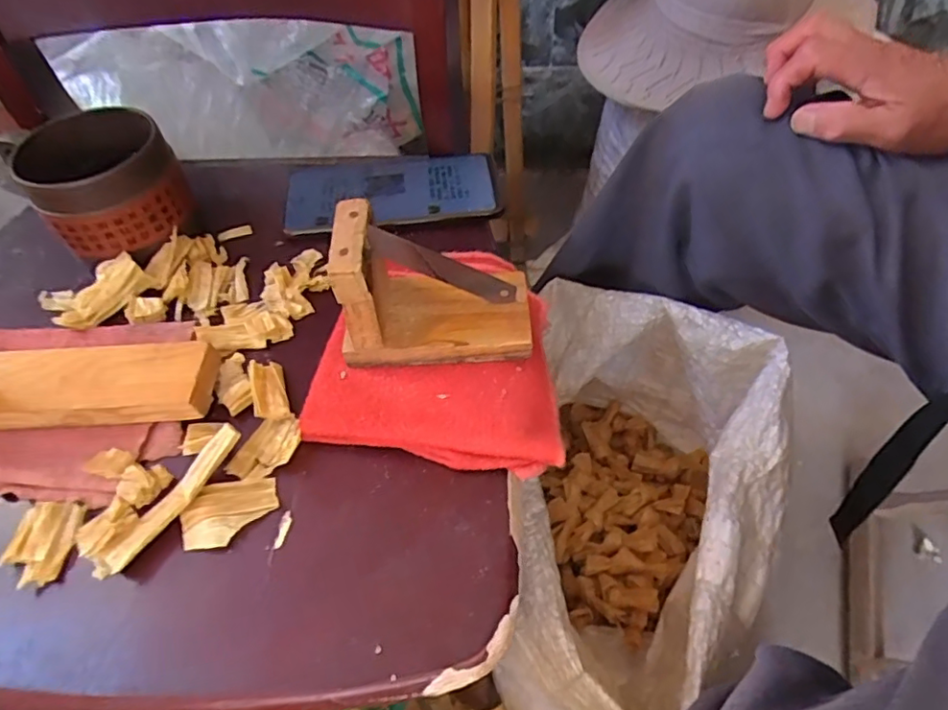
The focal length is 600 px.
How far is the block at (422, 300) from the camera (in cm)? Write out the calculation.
Edges: (329, 282), (526, 282)
Real size ≈ 11.4 cm
Size in the image = 526 - 329 = 197 px
Distance from the camera = focal length * real size / size in the image = 600 * 11.4 / 197 = 34.7 cm
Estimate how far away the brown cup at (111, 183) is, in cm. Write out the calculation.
Edges: (57, 118), (144, 259)
Real size ≈ 11.6 cm
Size in the image = sqrt((144 - 57)^2 + (259 - 118)^2) = 166 px
Distance from the camera = focal length * real size / size in the image = 600 * 11.6 / 166 = 41.9 cm
